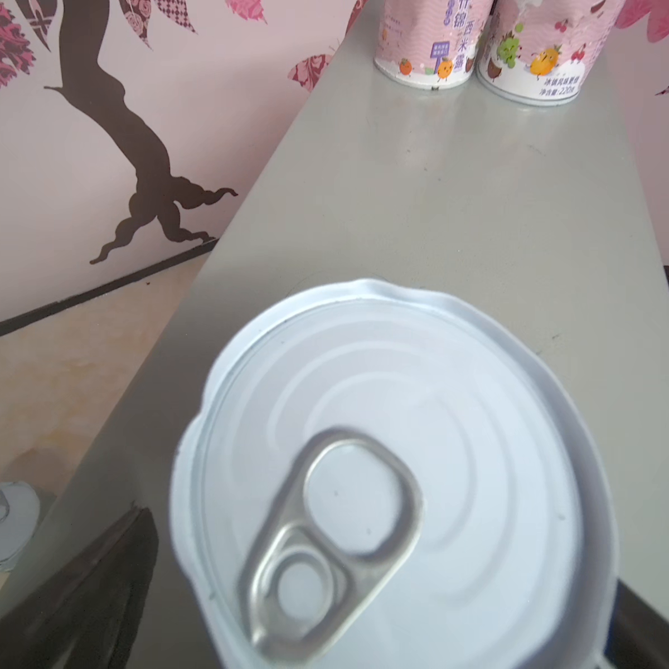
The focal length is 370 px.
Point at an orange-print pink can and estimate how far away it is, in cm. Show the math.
Location: (431, 31)
Edge pixels: (378, 44), (478, 44)
Apparent size = 478 − 378 = 100 px
True size ≈ 6.7 cm
Distance from the camera = focal length × true size ÷ apparent size = 370 × 6.7 ÷ 100 = 24.8 cm
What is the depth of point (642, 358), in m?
0.154
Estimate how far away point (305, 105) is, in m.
0.246
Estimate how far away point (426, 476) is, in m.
0.074
